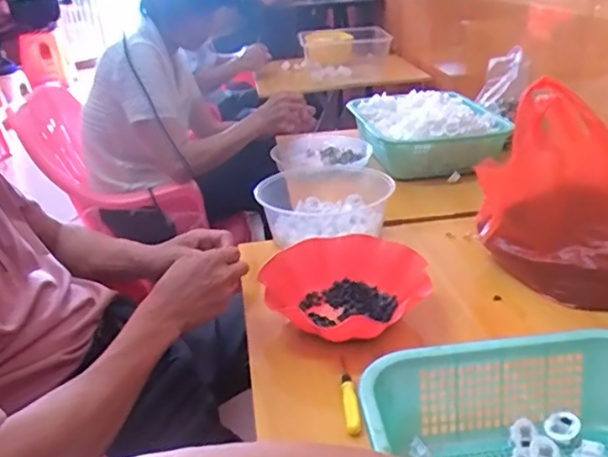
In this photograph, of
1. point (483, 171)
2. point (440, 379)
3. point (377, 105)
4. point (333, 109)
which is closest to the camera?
point (440, 379)

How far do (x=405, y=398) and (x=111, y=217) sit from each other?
1.039m

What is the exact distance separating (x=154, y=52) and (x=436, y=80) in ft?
4.152

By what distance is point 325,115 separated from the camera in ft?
9.083

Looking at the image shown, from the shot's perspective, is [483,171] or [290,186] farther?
[290,186]

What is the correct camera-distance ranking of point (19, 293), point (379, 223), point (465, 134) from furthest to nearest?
point (465, 134)
point (379, 223)
point (19, 293)

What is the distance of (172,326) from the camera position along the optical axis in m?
0.684

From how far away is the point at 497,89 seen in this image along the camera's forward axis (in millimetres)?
1502

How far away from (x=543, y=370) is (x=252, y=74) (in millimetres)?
2131

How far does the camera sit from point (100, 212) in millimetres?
1417

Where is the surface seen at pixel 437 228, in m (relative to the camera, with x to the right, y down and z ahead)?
(0.245, 0.001, 1.069)

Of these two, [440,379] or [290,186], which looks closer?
[440,379]

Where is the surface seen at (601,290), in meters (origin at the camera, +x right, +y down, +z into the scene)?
(0.406, 0.084, 0.797)

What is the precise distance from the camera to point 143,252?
0.875m

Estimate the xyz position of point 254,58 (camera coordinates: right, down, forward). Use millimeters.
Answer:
(-202, -701, 2407)

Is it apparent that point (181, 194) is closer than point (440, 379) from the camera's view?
No

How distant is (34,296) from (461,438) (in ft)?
1.740

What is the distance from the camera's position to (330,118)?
2.776 meters

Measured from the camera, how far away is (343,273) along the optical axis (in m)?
0.889

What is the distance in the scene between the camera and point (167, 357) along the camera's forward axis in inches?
32.64

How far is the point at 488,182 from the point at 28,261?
0.671 m

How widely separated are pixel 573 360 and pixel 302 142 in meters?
1.090

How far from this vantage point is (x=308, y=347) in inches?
30.76
